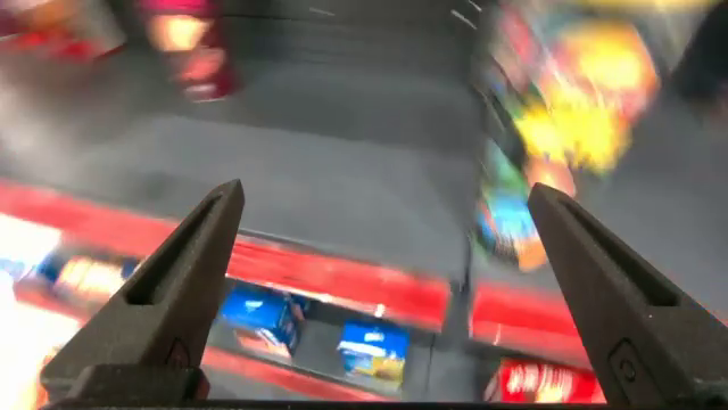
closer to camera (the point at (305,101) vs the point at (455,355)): The point at (305,101).
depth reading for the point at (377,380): 22.5 inches.
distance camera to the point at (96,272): 27.8 inches.
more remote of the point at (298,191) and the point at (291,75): The point at (291,75).
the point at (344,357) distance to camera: 21.2 inches.
